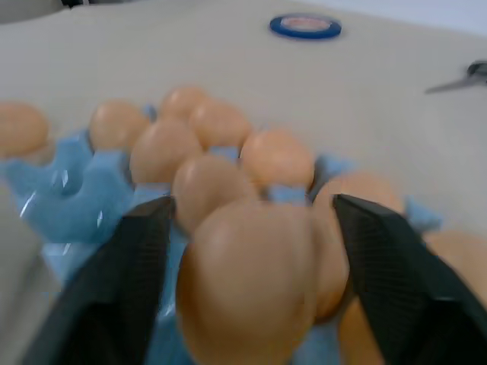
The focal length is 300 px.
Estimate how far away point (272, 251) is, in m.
0.08
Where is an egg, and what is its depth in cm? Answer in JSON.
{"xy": [246, 289], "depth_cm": 7.7}
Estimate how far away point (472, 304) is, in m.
0.06
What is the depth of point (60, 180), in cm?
18.0
